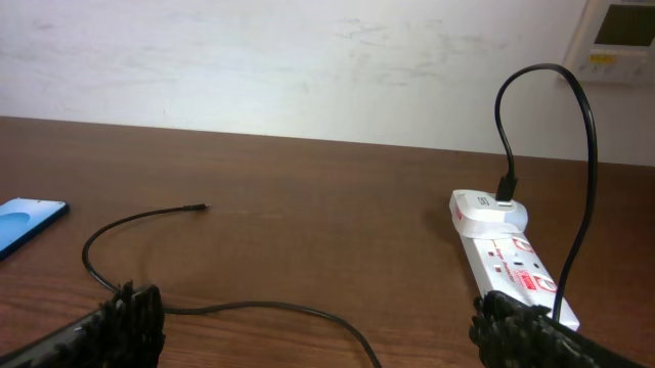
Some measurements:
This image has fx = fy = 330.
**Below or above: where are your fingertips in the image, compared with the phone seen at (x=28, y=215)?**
Below.

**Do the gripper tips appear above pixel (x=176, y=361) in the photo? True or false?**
True.

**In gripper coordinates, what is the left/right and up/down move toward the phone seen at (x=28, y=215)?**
34.2 centimetres left, 11.9 centimetres down.

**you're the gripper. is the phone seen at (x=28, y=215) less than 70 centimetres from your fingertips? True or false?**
True.

